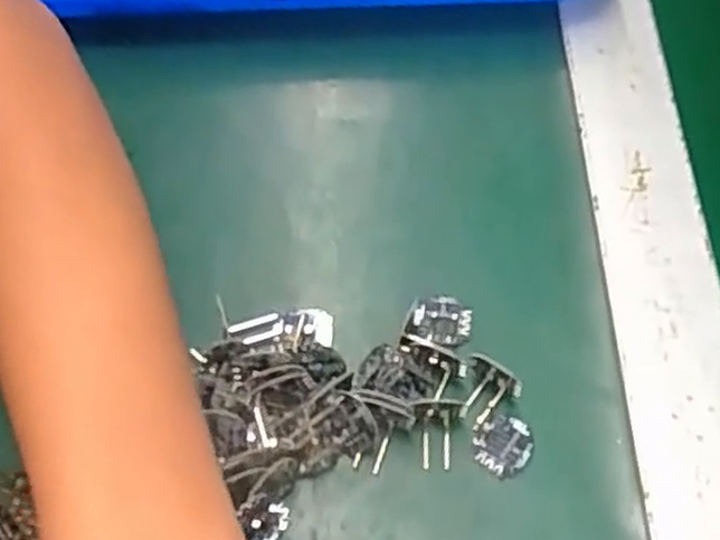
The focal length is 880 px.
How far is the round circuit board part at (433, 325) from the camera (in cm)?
36.5
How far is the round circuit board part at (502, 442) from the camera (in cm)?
33.7
